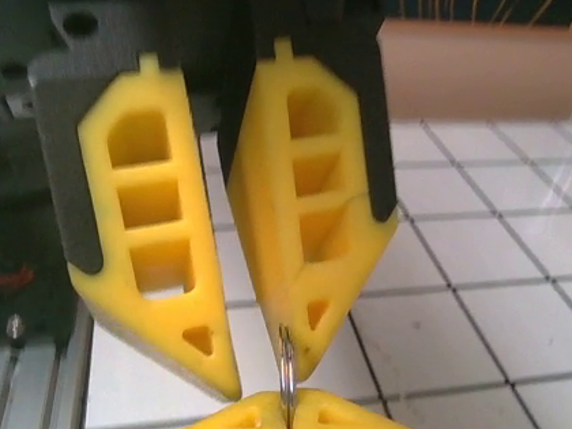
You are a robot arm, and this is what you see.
Pixel (x=320, y=403) — depth (mm)? A rough figure will do.

83

Pixel (x=519, y=249) — depth (mm)? A rough figure will do.

525

Pixel (x=142, y=154) — depth (mm)? A rough figure will do.

106

Pixel (x=500, y=255) — depth (mm)? A rough figure will do.

514

Pixel (x=466, y=110) — depth (mm)? A rough figure will do.

811

Pixel (x=473, y=147) — depth (mm)? A rough figure will do.

686

